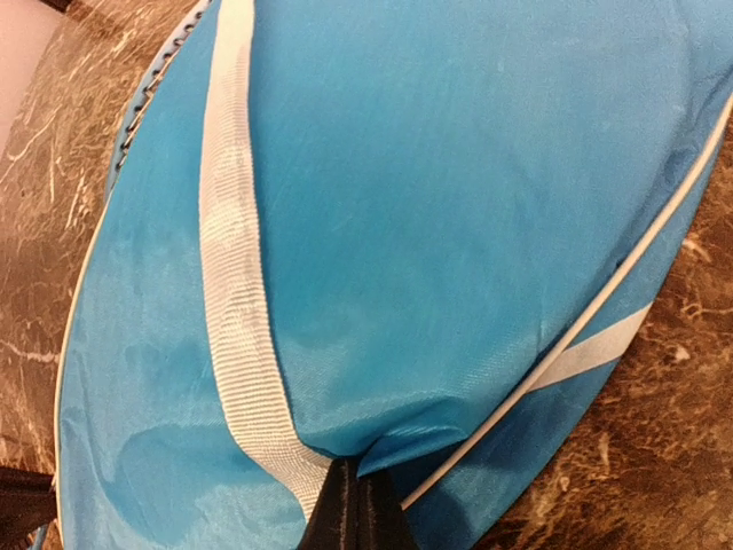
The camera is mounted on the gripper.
Quick one: depth of the surface at (629, 141) (cm)? Reply in plain English.
It's roughly 8.1 cm from the lens.
When you look at this photo, can you tell me which of the two, the surface at (573, 118) or the surface at (134, 268), is positioned farther away from the camera that took it? Reply in plain English.
I think the surface at (134, 268).
The surface at (96, 317) vs the surface at (655, 435): how much deeper into the scene is the first (cm)? Reply in plain English.
It's 8.6 cm deeper.
